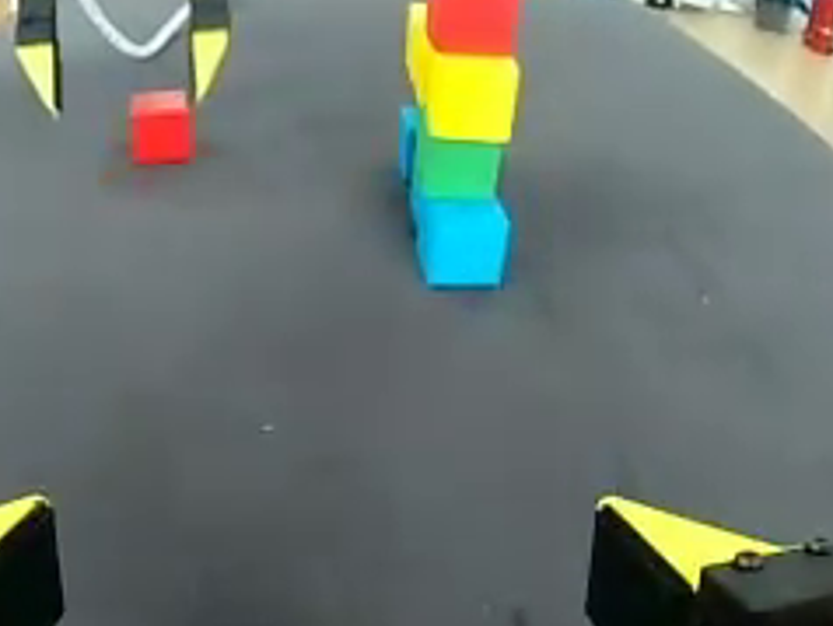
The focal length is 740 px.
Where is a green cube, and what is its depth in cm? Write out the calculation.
Pixel: (449, 169)
Edge pixels: (414, 162), (496, 177)
Size in the image = √((496 − 414)² + (177 − 162)²) = 83 px
Actual size ≈ 3.3 cm
Distance = focal length × actual size ÷ size in the image = 740 × 3.3 ÷ 83 = 29.4 cm
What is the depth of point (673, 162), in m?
0.419
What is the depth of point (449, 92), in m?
0.272
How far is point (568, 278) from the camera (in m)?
0.310
